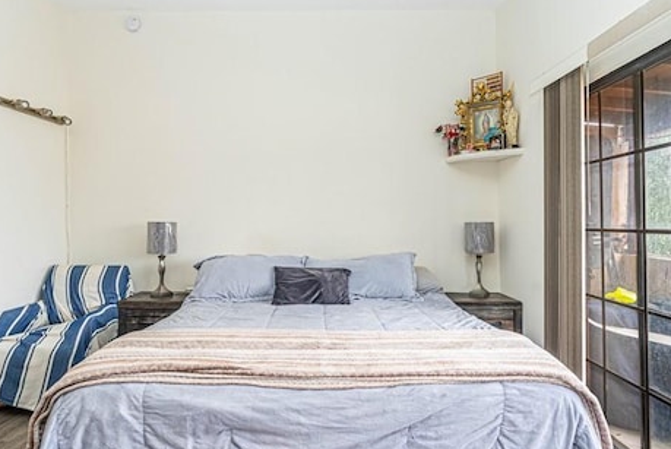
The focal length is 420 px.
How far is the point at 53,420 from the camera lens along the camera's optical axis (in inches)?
52.5

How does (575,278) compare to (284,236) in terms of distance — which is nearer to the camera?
(575,278)

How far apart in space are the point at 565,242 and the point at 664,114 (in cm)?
77

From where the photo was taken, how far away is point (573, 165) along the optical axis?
239 cm

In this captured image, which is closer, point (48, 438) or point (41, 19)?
point (48, 438)

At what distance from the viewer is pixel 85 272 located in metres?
3.19

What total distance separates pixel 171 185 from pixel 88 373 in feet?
7.43

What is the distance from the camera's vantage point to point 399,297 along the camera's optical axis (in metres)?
2.88

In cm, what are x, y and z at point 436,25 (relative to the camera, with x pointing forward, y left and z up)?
(353, -81, 160)

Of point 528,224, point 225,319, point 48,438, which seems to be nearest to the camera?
point 48,438

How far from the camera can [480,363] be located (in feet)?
5.04

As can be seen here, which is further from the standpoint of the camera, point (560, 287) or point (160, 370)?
point (560, 287)

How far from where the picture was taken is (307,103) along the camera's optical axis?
3.49 m

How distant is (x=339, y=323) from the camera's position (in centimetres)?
220

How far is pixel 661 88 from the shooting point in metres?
2.06

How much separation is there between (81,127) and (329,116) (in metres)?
2.06

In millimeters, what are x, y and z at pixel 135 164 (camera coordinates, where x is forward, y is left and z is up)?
(3459, 1662, 491)

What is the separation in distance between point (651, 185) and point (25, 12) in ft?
13.6

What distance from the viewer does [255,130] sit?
11.4 ft

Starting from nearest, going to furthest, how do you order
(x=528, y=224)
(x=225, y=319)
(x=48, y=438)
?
(x=48, y=438), (x=225, y=319), (x=528, y=224)

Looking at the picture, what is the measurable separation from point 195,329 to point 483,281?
2433 millimetres

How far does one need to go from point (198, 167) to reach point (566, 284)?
2763mm

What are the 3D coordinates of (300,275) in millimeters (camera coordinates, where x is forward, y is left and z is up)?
(2858, 244, -352)
